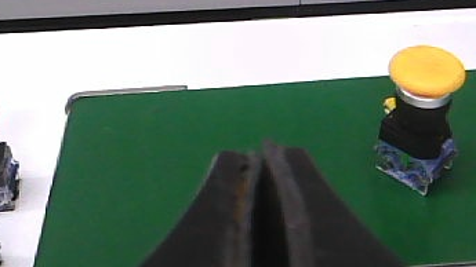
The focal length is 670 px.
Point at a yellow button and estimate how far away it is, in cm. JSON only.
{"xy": [428, 72], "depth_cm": 34.1}
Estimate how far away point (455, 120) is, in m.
0.42
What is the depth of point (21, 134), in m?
0.52
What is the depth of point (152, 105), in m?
0.44
